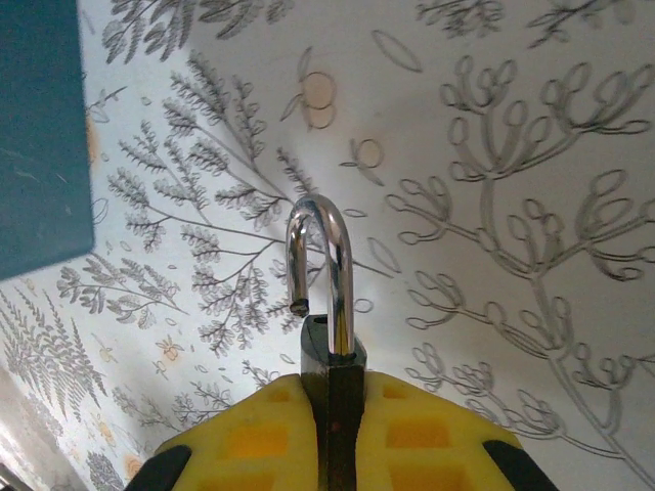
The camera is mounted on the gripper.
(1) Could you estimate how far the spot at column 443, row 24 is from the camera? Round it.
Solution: Estimated at 8 centimetres.
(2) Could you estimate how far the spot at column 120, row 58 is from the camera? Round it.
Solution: Estimated at 13 centimetres.
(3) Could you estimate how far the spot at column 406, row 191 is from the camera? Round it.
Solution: Estimated at 9 centimetres.
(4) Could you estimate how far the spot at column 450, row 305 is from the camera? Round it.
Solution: Estimated at 10 centimetres.
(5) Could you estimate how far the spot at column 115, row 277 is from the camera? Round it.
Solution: Estimated at 18 centimetres.
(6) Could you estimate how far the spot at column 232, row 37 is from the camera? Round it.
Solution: Estimated at 11 centimetres.
